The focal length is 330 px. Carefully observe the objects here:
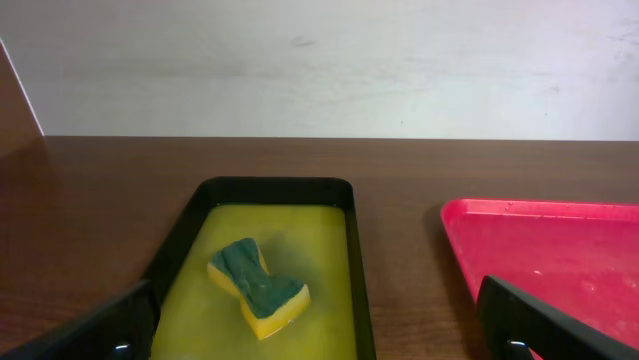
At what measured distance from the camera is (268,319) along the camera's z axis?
0.25 meters

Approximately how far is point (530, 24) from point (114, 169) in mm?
715

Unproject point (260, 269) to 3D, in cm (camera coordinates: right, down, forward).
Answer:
(-5.5, 8.0, 29.3)

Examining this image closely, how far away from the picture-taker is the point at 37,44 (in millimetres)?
558

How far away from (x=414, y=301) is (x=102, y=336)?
272 mm

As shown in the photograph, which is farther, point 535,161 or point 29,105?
point 29,105

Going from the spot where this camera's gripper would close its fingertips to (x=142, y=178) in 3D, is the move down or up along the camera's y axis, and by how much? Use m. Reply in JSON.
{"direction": "up", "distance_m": 0.037}

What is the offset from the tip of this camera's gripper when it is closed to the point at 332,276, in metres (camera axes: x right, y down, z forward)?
(0.012, 0.060, 0.222)

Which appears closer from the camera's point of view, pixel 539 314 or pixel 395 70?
pixel 539 314

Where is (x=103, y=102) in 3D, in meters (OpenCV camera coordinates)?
(-0.412, -0.147, 0.606)

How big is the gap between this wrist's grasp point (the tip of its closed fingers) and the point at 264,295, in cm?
18.5

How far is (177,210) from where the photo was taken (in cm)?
42.1

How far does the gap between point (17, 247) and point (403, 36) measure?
59.9 centimetres

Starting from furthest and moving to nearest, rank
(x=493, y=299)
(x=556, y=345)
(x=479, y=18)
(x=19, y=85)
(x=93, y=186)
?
(x=19, y=85) > (x=479, y=18) > (x=93, y=186) > (x=493, y=299) > (x=556, y=345)

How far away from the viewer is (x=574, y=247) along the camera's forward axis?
1.167 feet

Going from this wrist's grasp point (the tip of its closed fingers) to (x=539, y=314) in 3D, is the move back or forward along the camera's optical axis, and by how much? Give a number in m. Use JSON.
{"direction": "back", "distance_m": 0.025}

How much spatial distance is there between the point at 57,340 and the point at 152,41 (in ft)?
1.99

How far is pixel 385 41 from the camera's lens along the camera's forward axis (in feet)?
1.77

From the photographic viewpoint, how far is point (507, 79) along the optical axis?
22.40 inches

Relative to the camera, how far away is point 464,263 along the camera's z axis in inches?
12.50

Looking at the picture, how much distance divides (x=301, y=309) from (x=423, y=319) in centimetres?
10.6

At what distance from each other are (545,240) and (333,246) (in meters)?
0.24

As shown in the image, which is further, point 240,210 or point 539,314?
point 240,210

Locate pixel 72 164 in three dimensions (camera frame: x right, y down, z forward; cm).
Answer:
(-41.4, -2.7, 53.4)

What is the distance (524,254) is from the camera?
0.35m

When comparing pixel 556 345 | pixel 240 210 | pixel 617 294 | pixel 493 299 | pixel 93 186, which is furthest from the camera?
pixel 93 186

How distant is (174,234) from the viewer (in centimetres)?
32.5
